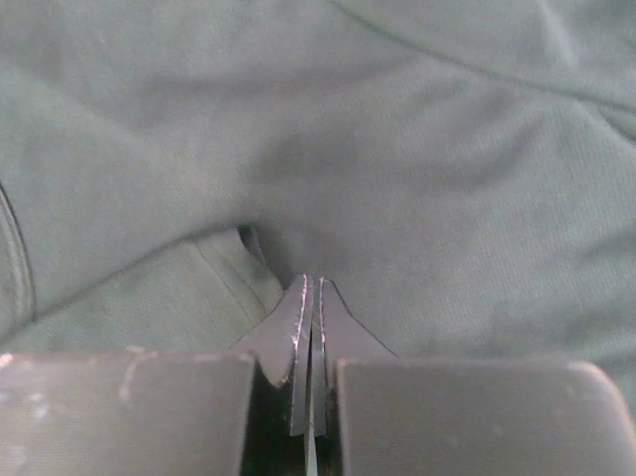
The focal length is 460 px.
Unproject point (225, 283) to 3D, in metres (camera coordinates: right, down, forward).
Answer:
(-0.032, 0.015, 0.158)

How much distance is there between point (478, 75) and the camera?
0.484ft

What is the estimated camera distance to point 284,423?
5.2 centimetres

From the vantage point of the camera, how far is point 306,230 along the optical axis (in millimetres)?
155

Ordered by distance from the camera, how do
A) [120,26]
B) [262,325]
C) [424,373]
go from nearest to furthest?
[424,373] < [262,325] < [120,26]

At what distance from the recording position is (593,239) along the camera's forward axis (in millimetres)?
155

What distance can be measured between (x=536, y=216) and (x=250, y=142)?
99 millimetres

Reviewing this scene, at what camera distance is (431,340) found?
0.16 metres

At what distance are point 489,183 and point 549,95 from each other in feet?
0.11

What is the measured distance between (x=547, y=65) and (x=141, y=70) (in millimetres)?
132

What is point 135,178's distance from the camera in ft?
0.50

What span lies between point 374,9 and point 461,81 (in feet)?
0.12

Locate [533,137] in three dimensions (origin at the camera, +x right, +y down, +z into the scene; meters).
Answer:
(0.071, -0.033, 0.150)

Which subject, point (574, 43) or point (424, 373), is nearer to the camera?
point (424, 373)

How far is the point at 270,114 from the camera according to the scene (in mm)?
149

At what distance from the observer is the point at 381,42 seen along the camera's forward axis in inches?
5.75

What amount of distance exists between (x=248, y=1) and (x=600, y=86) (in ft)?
0.39

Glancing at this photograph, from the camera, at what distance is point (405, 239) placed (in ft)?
0.51

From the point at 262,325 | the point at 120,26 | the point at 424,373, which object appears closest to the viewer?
the point at 424,373

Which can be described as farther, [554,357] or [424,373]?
[554,357]

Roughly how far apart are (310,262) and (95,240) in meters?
0.07

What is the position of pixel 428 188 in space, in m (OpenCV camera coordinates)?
(0.037, -0.017, 0.153)

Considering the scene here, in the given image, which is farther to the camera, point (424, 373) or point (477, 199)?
point (477, 199)
